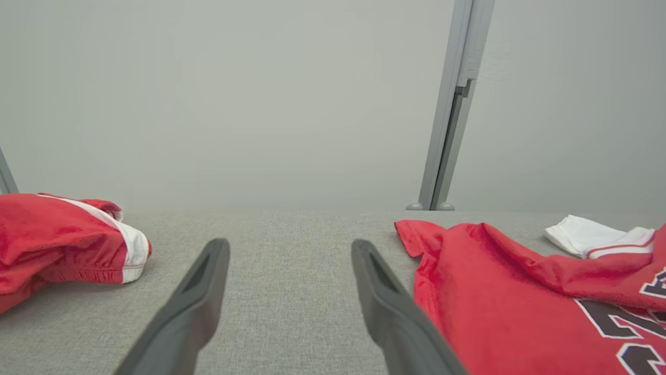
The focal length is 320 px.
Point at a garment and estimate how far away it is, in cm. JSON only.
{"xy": [31, 241], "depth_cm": 23.8}
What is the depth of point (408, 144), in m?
0.652
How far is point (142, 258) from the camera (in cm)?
29.1
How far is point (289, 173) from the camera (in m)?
0.699
